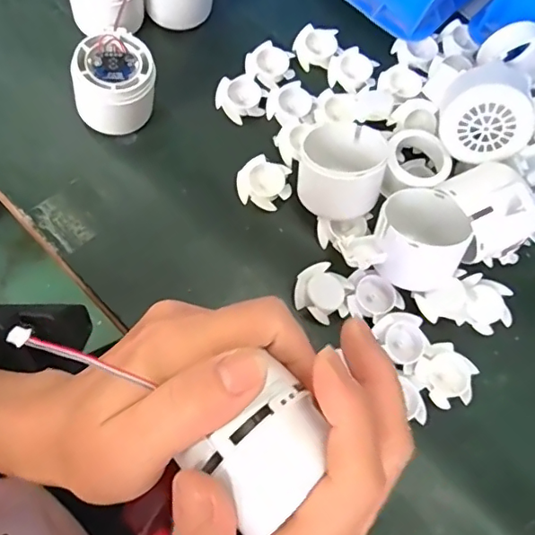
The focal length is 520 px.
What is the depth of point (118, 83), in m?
0.361
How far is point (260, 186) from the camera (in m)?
0.387
